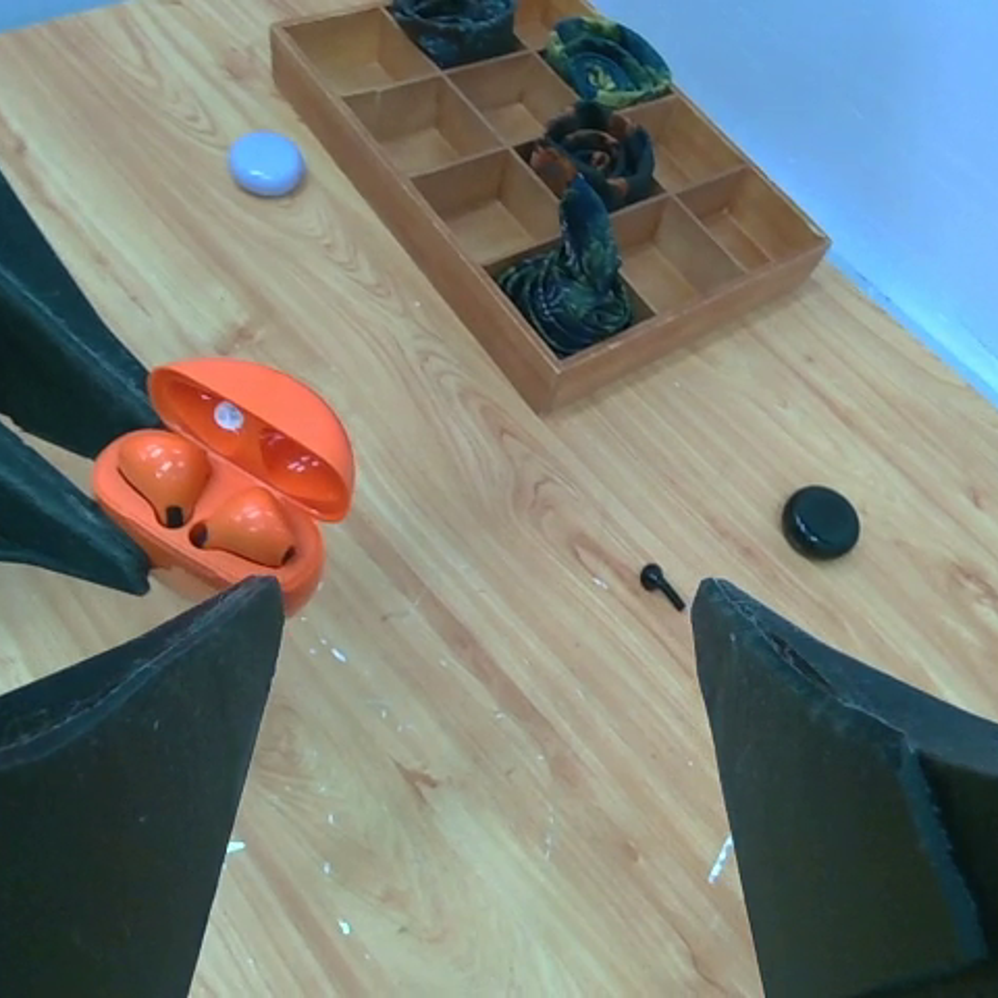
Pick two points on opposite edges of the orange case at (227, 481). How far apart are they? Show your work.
Actual span ≈ 4.8 cm
Edge pixels: (175, 587), (282, 373)
Apparent span = sqrt((282 - 175)^2 + (587 - 373)^2) = 239 px
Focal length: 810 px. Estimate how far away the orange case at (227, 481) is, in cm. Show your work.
Depth = focal length * actual span / apparent span = 810 * 4.8 / 239 = 16.3 cm
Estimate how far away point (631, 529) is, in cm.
48.9
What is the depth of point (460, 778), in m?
0.399
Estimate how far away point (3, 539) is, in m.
0.168
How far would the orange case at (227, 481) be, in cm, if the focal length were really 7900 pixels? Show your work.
Depth = focal length * actual span / apparent span = 7900 * 4.8 / 239 = 158.7 cm
